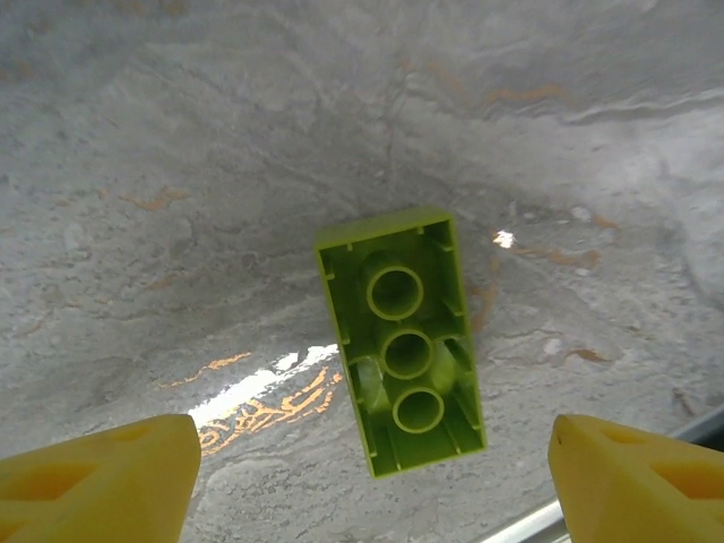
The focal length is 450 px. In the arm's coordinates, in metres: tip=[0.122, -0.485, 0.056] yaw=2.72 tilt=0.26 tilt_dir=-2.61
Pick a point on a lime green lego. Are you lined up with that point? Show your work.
Lime green lego: pixel (402, 338)
Going straight down, the gripper lands at: (362, 396)
Error right in the image ≈ 0.011 m
Error up in the image ≈ 0.012 m
Image right, in the arm's axes = (cos(yaw), sin(yaw)) = (cos(2.72), sin(2.72)) = (-0.912, 0.409)
Image up, in the arm's axes = (-sin(yaw), cos(yaw)) = (-0.409, -0.912)
Move = error right * image right + error up * image up = 0.011 * (-0.912, 0.409) + 0.012 * (-0.409, -0.912) = (-0.015, -0.006) m
New position = tip + move = (0.122, -0.485) + (-0.015, -0.006) = (0.107, -0.491) m
Length of the move = sqrt((-0.015)^2 + (-0.006)^2) = 0.016 m
Lined up (within 0.02 m)? 0.016 < 0.02, so yes
